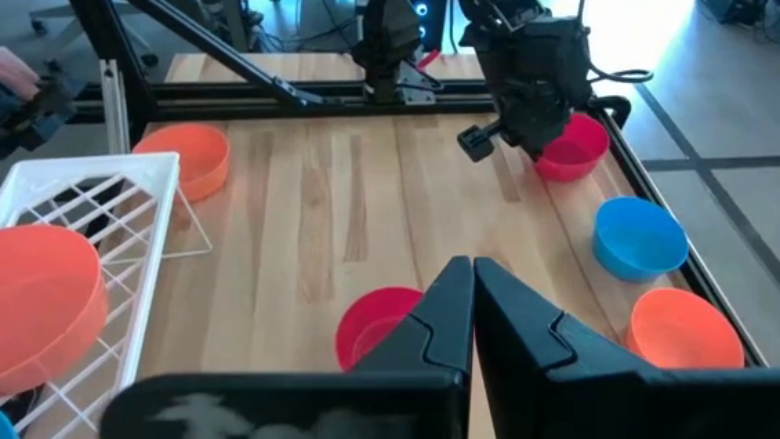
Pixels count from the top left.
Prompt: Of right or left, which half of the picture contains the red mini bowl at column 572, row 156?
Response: right

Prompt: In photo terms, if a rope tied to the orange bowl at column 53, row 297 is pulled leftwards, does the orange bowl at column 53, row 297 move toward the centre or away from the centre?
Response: away from the centre

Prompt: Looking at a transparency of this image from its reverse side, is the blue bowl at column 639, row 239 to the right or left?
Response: left

